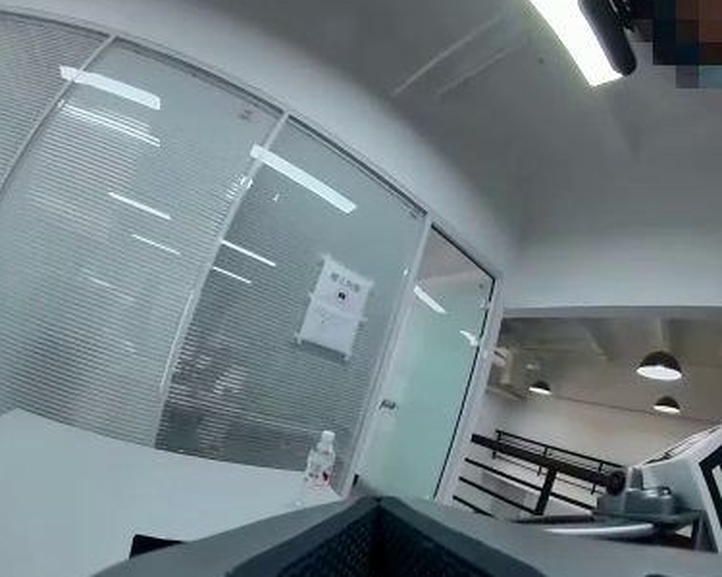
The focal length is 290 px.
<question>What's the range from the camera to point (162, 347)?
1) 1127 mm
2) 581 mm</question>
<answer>1</answer>
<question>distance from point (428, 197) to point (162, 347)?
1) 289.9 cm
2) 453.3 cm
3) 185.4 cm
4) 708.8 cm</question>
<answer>3</answer>
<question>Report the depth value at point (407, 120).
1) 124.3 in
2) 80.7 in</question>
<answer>2</answer>
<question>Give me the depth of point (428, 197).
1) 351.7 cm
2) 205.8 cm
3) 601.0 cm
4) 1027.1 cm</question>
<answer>2</answer>
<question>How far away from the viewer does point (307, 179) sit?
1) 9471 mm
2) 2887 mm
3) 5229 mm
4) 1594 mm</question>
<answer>4</answer>
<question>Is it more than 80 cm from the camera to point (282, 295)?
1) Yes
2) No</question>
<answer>1</answer>
